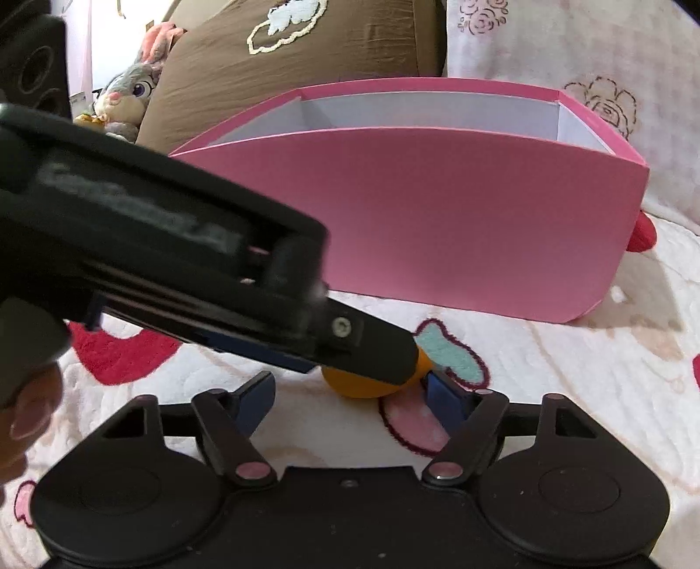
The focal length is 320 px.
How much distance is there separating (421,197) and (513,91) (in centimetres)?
20.9

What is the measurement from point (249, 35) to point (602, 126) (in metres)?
0.490

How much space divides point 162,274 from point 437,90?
317mm

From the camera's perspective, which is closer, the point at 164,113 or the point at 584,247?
the point at 584,247

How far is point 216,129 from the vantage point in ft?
0.715

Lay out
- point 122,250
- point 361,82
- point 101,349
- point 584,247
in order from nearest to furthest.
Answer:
point 122,250 < point 584,247 < point 101,349 < point 361,82

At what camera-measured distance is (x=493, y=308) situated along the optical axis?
18.0 centimetres

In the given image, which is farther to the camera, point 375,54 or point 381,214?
point 375,54

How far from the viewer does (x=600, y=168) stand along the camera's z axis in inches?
3.89

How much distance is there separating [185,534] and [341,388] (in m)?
0.113

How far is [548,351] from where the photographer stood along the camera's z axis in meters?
0.155

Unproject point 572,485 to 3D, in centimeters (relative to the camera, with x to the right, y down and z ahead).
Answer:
(4.4, 3.6, 4.5)

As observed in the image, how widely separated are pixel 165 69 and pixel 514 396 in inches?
32.54

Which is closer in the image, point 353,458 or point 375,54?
point 353,458

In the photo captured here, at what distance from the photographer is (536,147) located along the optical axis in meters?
0.107

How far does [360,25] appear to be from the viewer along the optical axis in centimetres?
28.2

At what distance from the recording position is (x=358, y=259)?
7.54 inches

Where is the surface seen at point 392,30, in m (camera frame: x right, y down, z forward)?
(0.051, -0.320, 0.280)

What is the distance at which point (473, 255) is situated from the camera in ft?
0.525

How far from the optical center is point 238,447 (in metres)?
0.065

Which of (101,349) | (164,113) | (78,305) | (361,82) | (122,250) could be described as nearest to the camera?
(122,250)

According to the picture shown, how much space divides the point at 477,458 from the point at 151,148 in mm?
692

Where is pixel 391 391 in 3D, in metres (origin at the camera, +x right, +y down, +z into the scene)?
(0.020, 0.041, 0.145)
